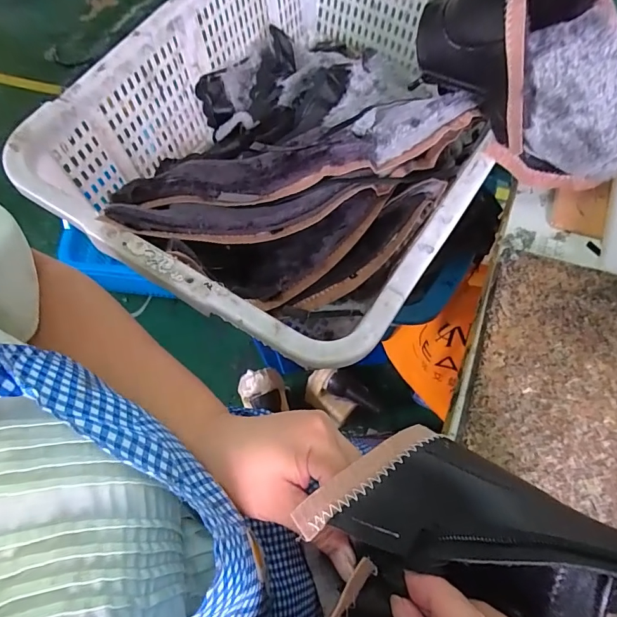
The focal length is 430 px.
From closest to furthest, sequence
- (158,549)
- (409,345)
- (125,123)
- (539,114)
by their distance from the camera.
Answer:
(158,549) < (539,114) < (125,123) < (409,345)

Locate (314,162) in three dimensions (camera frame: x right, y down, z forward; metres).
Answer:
(0.006, -0.154, 0.472)

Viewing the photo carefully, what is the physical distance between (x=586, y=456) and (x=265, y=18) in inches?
26.40

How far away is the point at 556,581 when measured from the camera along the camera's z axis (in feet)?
0.836

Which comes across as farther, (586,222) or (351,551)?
(586,222)

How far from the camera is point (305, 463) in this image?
0.228 meters

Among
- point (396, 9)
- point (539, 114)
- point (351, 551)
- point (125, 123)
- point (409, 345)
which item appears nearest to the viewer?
point (351, 551)

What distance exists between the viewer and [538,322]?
0.380 meters

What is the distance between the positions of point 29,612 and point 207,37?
2.018ft

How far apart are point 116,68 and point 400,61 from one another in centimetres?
42.5

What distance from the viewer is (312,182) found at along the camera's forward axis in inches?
18.55

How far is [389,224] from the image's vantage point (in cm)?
48.9

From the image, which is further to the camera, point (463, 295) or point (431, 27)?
point (463, 295)

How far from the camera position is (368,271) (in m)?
0.472

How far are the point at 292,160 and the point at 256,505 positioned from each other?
0.382 m

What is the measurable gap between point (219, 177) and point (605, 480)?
1.485 ft

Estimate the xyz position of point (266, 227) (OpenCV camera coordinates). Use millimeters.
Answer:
(-43, -81, 445)

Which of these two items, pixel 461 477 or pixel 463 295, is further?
pixel 463 295

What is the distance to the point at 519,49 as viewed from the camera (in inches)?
14.68

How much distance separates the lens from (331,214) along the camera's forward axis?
1.506ft

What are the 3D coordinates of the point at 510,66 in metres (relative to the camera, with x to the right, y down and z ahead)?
(0.171, -0.203, 0.381)

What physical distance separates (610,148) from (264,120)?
15.71 inches

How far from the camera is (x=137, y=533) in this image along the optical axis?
175mm
